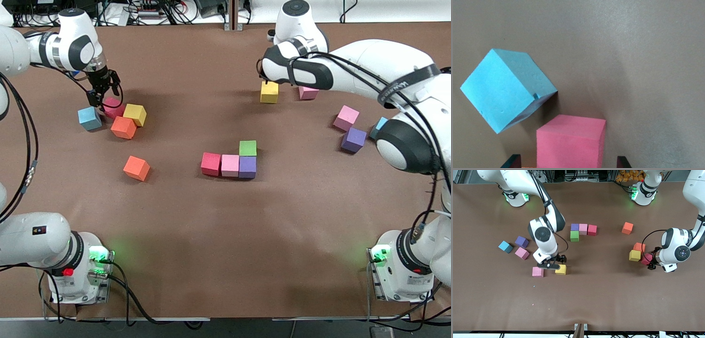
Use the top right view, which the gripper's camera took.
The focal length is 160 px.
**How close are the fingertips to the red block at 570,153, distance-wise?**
2.1 centimeters

